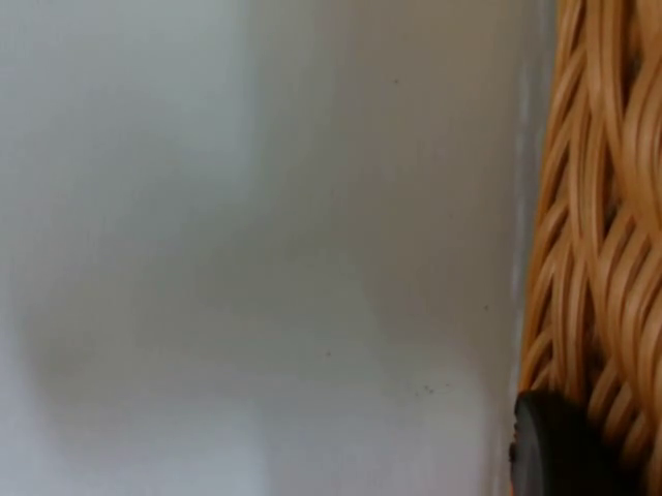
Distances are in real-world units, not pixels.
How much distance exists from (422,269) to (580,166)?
0.115 ft

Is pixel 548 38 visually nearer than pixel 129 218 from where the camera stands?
No

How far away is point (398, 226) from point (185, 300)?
0.134 ft

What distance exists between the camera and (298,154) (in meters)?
0.105

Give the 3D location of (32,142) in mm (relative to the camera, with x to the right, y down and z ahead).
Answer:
(-41, -16, 88)

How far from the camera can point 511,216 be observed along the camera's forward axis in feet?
0.415

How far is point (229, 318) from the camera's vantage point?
0.108 metres

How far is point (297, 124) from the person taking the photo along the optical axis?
0.103 metres

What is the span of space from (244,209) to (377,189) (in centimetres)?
2.5

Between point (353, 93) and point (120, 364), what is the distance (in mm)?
58

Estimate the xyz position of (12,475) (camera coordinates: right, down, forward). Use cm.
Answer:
(-5.0, 3.4, 9.9)

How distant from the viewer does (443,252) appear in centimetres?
12.3

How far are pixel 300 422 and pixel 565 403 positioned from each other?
48 millimetres

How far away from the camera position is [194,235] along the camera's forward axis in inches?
3.98

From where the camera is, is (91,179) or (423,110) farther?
(423,110)

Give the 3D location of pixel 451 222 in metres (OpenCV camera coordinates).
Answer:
(0.022, -0.007, 0.122)

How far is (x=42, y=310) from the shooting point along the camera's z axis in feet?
0.310

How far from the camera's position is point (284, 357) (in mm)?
114

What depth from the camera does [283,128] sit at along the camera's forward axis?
103mm

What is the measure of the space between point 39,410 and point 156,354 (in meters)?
0.019
